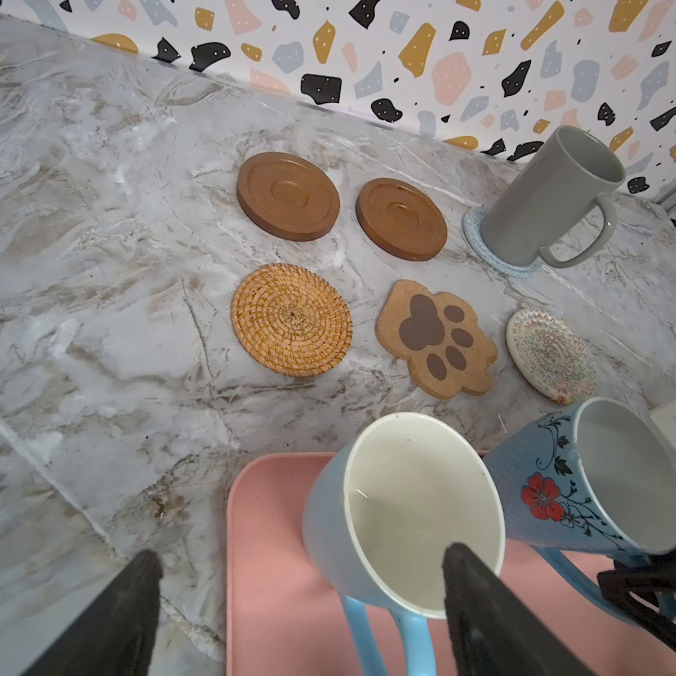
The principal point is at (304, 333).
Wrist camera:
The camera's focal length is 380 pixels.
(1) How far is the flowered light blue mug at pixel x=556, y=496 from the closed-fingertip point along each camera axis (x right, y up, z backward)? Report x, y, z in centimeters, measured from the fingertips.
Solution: [14.4, -2.6, -11.8]
